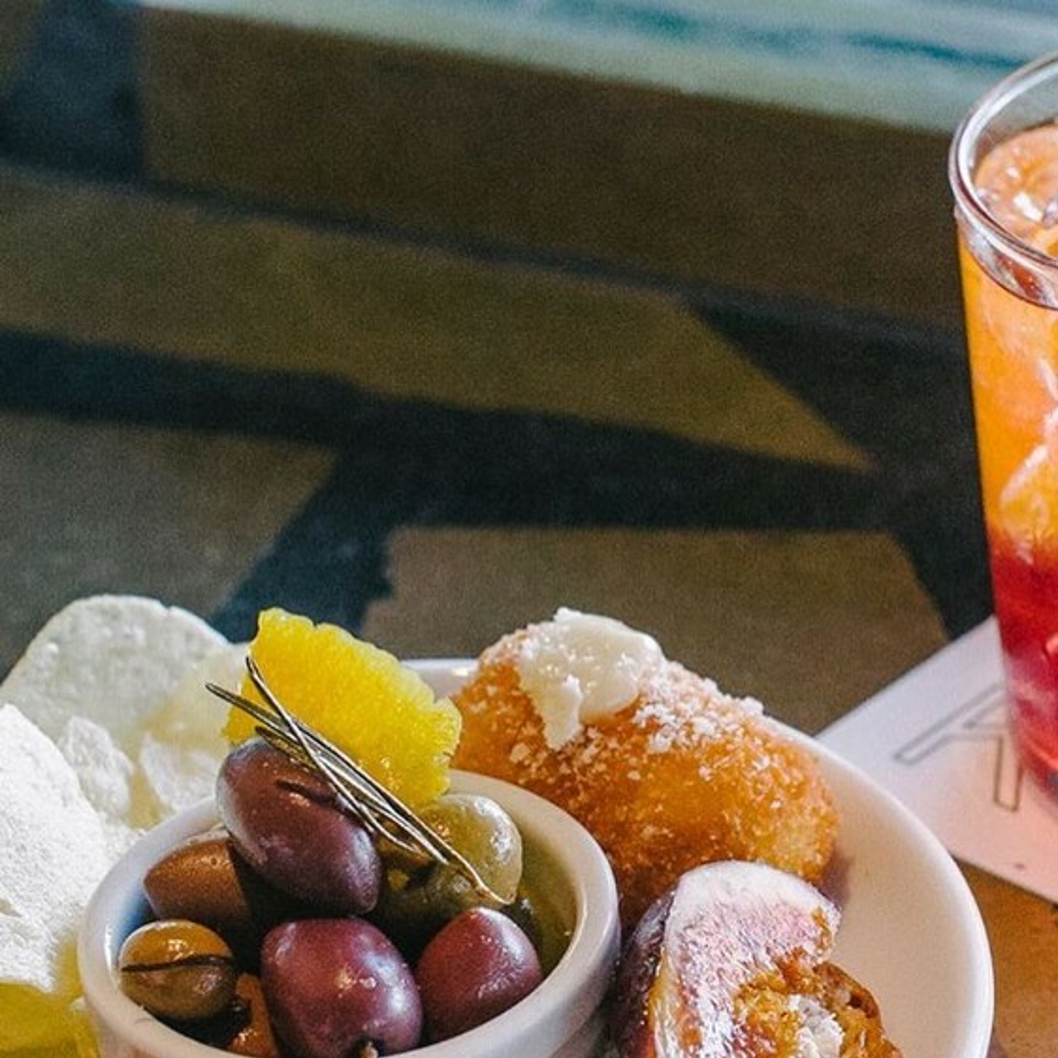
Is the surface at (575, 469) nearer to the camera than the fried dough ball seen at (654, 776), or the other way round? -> the fried dough ball seen at (654, 776)
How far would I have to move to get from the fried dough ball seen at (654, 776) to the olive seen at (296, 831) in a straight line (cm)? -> 5.7 centimetres
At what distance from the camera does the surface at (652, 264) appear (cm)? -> 62.5 centimetres
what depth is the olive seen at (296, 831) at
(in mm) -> 403 millimetres
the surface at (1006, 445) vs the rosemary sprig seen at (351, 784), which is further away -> the surface at (1006, 445)
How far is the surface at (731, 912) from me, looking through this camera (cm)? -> 42.5 centimetres
